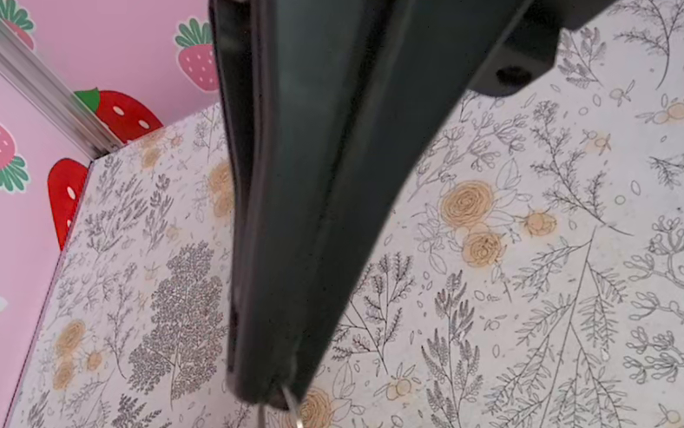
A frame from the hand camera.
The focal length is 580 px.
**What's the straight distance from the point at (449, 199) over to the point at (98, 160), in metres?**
0.504 metres.

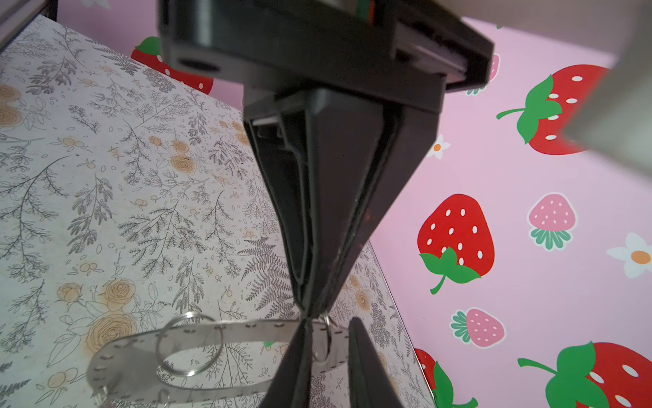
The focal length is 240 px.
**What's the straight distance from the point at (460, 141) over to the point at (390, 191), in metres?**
0.615 metres.

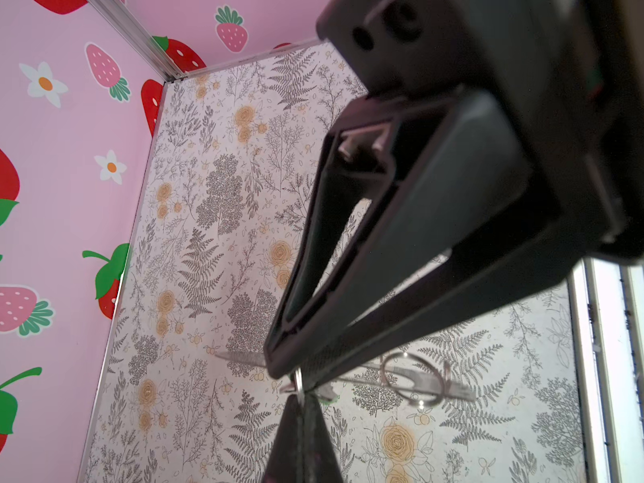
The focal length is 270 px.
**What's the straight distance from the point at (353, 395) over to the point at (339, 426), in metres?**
0.042 metres.

